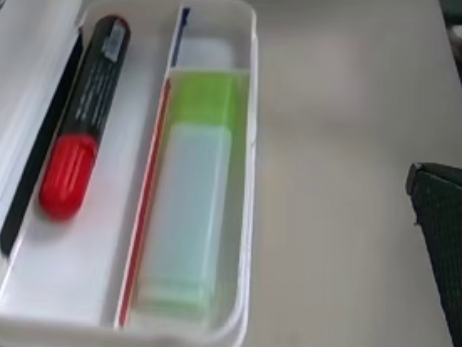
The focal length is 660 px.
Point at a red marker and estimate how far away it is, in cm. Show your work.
Location: (74, 151)
Edges: (65, 112), (105, 124)
Apparent size = √((105 - 65)² + (124 - 112)²) = 42 px
True size ≈ 1.7 cm
Depth = focal length · true size / apparent size = 660 · 1.7 / 42 = 26.7 cm
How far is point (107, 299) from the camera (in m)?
0.22
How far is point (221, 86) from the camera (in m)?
0.28
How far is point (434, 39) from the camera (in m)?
0.33
